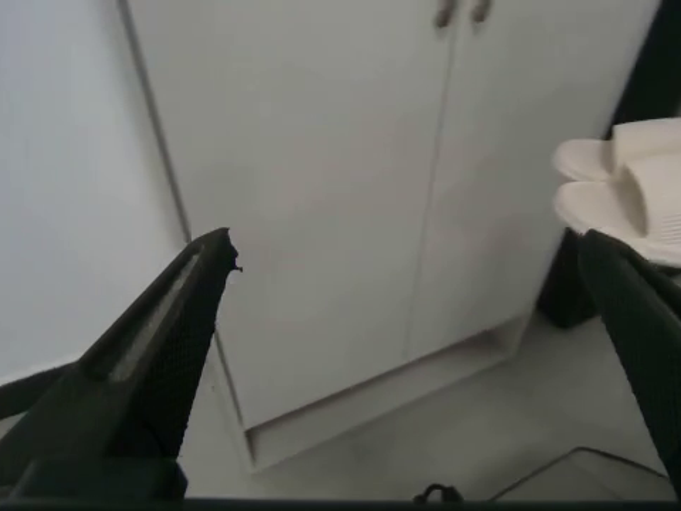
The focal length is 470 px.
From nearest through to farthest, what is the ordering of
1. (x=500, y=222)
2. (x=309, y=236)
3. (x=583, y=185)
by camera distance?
(x=583, y=185), (x=309, y=236), (x=500, y=222)

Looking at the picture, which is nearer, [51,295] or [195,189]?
[195,189]

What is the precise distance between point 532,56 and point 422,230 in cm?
17.8

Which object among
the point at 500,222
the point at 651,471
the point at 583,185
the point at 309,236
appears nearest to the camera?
the point at 583,185

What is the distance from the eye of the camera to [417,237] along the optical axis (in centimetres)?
44.8

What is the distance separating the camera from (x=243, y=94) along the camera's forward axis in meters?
0.283

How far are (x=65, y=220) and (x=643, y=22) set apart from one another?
0.625m

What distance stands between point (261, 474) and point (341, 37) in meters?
0.557

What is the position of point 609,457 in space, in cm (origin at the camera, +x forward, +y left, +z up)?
(65.6, -40.0, -30.2)

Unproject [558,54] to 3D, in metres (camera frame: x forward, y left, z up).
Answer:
(0.389, -0.189, 0.175)

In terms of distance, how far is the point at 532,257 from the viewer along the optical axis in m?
0.578

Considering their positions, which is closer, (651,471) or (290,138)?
(290,138)

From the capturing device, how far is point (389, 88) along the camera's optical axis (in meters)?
0.332

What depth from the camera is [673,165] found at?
226 mm

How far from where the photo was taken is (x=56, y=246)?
54.0cm

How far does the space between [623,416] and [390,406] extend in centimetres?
37.9

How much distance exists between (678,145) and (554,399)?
1.925 ft

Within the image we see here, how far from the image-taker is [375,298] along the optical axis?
48.2cm

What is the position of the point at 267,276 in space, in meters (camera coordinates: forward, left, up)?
(0.386, 0.060, -0.017)

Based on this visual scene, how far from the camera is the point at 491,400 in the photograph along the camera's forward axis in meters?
0.715

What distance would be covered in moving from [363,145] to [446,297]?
25.7cm

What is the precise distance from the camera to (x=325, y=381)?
53.9 cm
